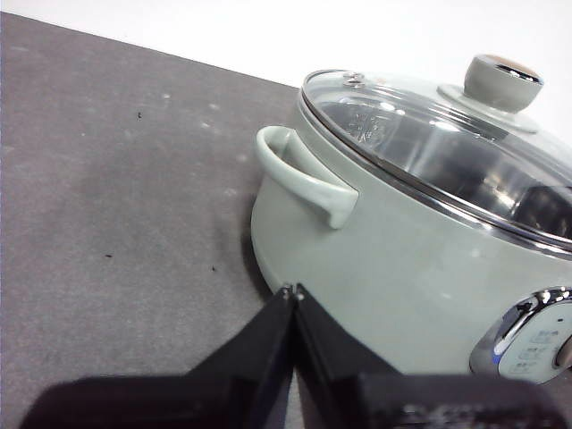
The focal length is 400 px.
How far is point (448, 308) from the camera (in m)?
0.210
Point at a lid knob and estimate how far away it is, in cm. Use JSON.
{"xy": [497, 80], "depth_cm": 25.1}
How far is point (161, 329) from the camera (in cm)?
25.2
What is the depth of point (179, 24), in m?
0.684
